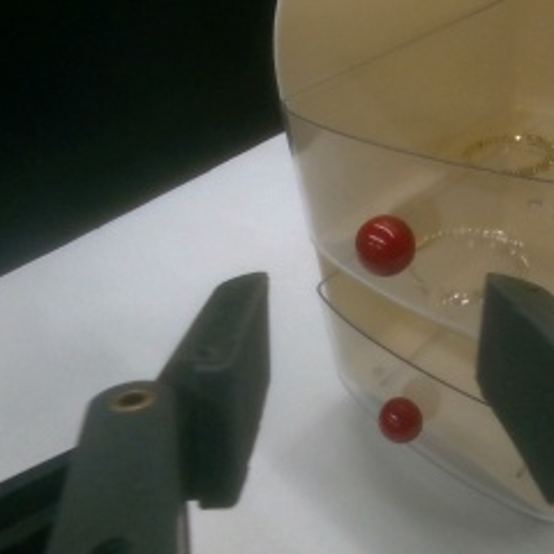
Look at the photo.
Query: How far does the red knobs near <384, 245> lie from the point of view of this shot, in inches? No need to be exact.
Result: 5
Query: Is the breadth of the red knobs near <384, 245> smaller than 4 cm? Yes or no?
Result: Yes.
